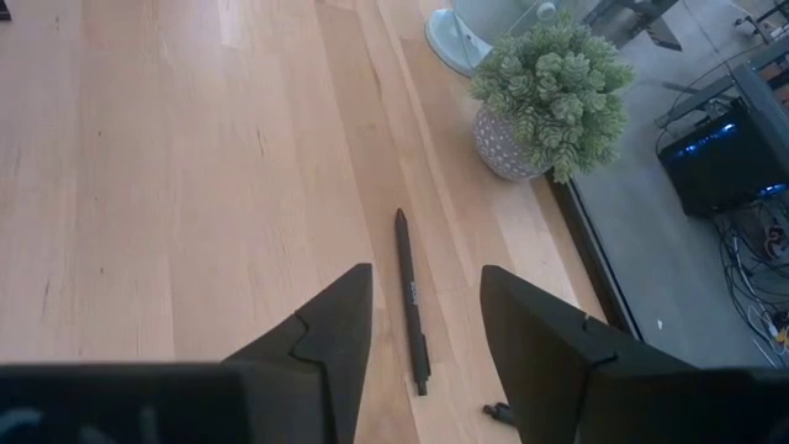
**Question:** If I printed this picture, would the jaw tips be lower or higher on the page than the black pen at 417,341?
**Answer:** Higher.

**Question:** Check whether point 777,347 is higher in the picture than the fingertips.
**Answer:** No.

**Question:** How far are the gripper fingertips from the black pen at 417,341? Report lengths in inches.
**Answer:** Approx. 7.6 in.

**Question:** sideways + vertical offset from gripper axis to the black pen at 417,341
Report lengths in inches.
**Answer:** Right by 0.3 in, down by 5.0 in.

